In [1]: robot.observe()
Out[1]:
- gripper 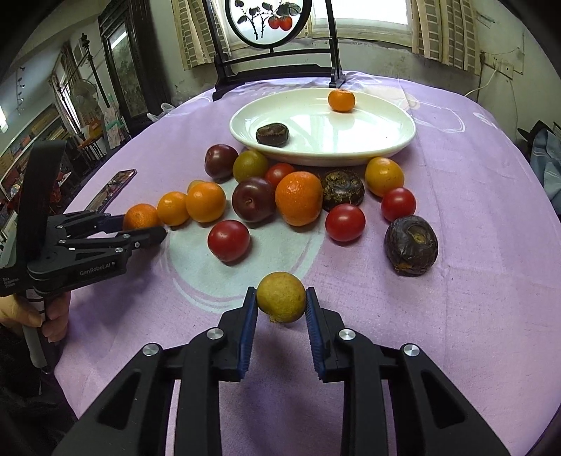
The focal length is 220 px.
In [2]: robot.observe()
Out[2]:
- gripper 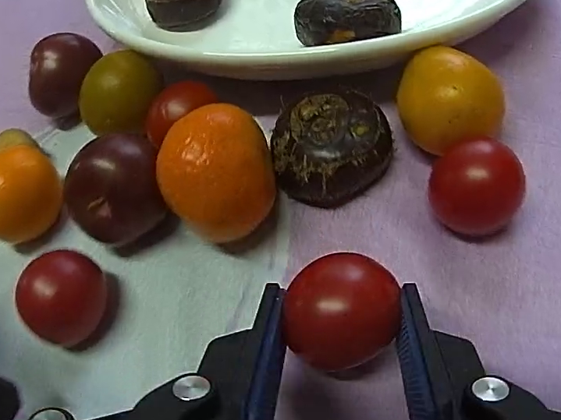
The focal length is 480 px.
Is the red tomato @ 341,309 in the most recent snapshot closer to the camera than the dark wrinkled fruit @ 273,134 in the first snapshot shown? Yes
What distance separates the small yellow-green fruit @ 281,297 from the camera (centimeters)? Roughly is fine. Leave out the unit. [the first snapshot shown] 11
